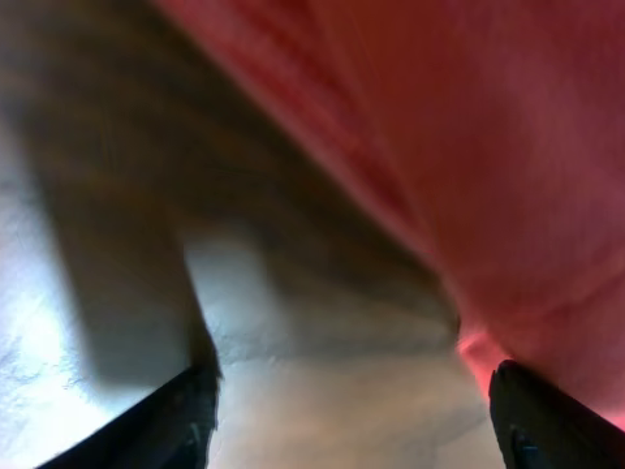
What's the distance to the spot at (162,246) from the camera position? 85 millimeters
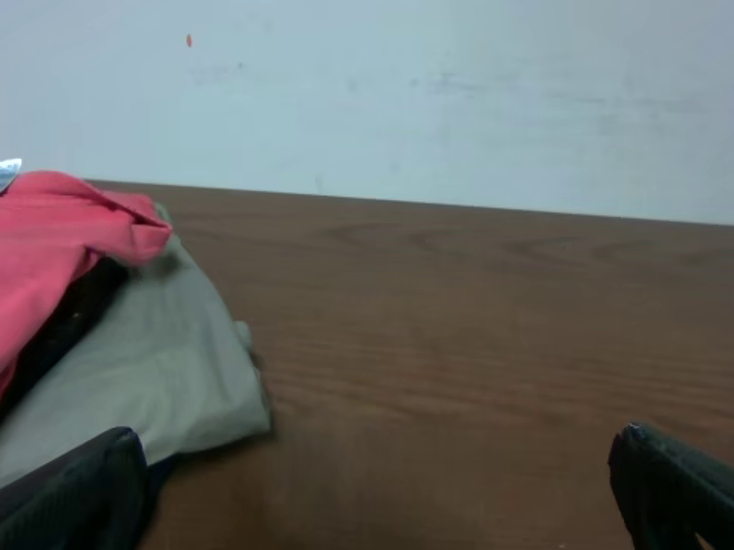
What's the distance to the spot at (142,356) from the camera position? 252 millimeters
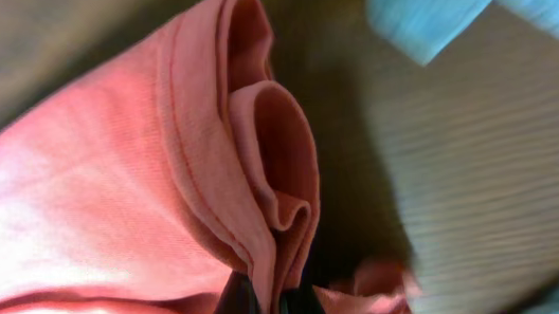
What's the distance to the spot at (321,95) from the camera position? 129 millimeters
